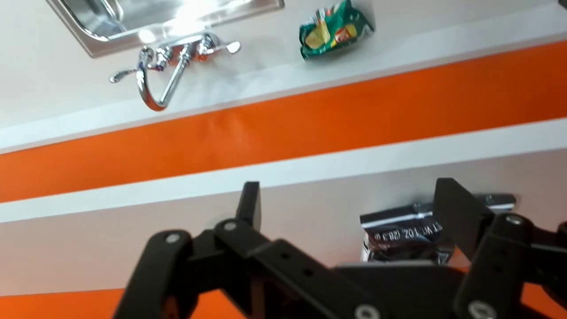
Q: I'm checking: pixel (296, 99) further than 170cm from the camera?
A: No.
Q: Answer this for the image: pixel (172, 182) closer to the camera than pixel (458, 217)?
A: No.
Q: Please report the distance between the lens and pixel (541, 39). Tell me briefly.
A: Close to 60.4cm.
